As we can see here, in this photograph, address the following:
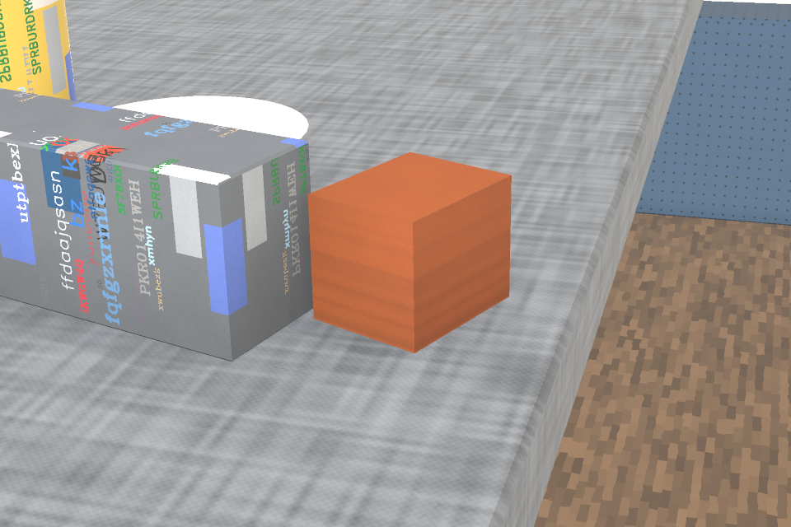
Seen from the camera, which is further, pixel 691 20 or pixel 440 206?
pixel 691 20

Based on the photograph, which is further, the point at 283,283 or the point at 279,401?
the point at 283,283

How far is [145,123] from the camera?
13.41 inches

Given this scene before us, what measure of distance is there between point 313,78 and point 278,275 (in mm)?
258

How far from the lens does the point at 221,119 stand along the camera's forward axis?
0.464 metres

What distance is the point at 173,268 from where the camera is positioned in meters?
0.314

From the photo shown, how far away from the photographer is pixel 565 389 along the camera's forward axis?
0.330 meters

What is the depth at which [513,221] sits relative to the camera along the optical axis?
401 mm

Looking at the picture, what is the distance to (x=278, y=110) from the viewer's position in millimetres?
452

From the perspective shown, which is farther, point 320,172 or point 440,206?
point 320,172

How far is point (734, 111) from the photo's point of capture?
2839 mm

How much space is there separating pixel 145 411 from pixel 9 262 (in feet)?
0.259

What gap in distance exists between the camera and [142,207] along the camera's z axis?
1.024ft

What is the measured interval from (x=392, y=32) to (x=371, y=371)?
37.0cm

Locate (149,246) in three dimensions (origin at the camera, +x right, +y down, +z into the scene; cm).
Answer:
(-6.1, -0.4, 31.6)

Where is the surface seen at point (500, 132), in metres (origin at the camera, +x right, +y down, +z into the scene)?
(0.041, -0.050, 0.488)

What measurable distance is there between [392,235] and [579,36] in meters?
0.353

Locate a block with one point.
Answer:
(410,249)
